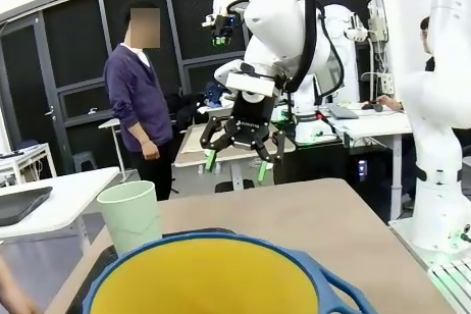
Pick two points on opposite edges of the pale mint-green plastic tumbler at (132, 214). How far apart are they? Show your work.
Actual span ≈ 8.0 cm
Edge pixels: (106, 225), (157, 205)
Span in the image = sqrt((157 - 106)^2 + (225 - 205)^2) = 55 px
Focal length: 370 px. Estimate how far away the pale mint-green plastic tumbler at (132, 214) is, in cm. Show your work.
Distance from the camera = focal length * actual span / span in the image = 370 * 8.0 / 55 = 53.8 cm
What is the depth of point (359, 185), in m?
2.76
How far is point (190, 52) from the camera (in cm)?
434.7
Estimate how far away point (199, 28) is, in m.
4.23
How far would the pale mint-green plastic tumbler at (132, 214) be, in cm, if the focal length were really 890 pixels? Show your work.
Distance from the camera = focal length * actual span / span in the image = 890 * 8.0 / 55 = 129.5 cm
